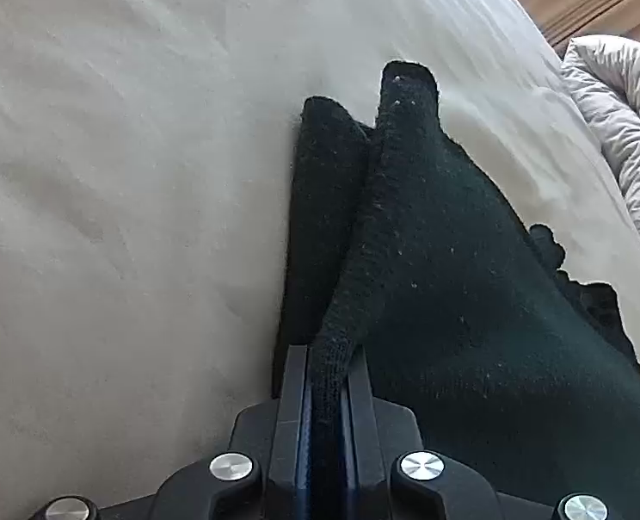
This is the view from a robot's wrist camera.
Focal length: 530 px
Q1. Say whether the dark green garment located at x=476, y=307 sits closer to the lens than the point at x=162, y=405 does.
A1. nope

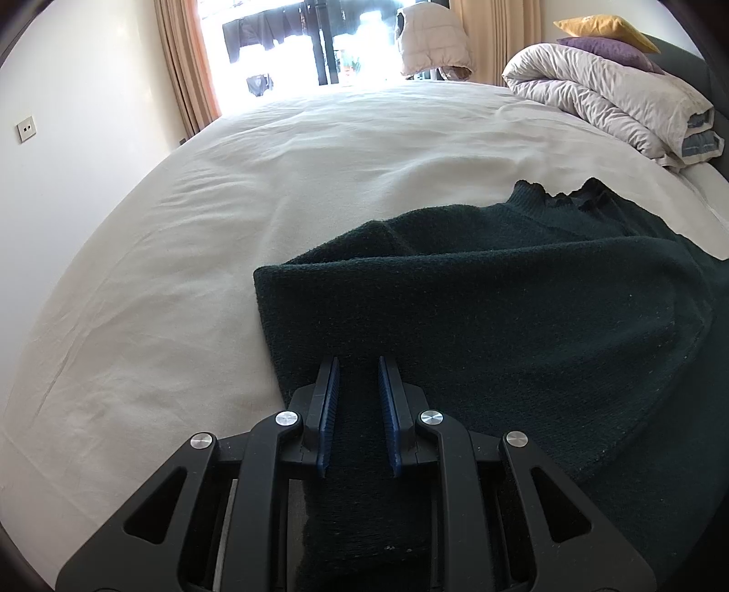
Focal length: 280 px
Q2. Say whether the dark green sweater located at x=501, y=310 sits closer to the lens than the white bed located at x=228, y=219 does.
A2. yep

